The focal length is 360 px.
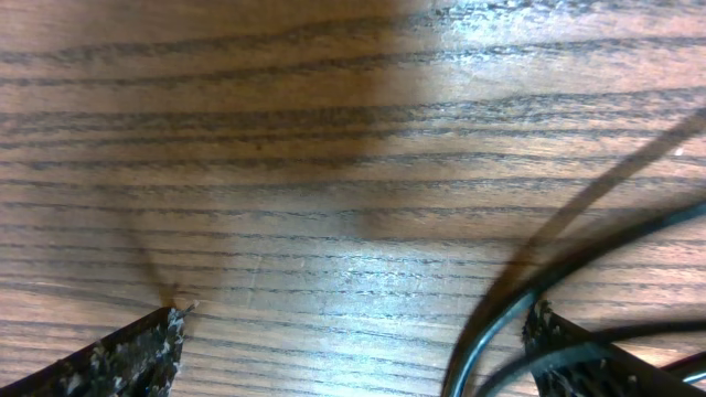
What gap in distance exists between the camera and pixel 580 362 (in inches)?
2.87

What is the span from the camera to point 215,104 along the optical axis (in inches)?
2.74

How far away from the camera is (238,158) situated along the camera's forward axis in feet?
0.245

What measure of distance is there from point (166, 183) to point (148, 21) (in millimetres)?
32

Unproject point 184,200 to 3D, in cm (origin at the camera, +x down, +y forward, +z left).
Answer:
(0.0, 7.9, 3.8)

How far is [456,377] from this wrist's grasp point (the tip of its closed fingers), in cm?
3.6

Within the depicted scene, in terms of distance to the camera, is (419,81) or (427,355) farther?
(427,355)

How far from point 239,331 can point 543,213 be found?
0.269 feet

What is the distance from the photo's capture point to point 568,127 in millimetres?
71

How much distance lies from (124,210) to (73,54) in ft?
0.107

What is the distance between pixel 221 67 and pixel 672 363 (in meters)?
0.140

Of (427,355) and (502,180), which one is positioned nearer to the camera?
(502,180)

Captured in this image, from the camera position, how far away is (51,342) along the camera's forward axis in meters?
0.099

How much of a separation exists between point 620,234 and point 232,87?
0.091 metres

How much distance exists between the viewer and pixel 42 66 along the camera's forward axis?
0.220ft

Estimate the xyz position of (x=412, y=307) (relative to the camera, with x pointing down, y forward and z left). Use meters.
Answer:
(0.028, 0.092, -0.015)

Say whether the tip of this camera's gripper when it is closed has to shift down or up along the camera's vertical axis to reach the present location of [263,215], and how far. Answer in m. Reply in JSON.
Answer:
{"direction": "up", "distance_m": 0.030}

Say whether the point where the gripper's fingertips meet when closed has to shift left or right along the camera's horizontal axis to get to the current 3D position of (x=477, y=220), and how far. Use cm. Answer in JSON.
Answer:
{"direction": "right", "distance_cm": 2.9}

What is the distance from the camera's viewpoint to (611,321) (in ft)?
0.308

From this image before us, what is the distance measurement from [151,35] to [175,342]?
0.251 feet

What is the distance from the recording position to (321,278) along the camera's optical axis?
0.290 ft

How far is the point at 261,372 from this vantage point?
104 mm

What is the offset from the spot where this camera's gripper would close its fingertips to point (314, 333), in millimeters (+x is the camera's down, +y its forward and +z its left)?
(3, 2, 10)

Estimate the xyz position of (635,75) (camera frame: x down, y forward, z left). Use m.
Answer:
(-0.023, 0.066, -0.053)

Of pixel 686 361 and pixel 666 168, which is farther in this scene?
pixel 686 361
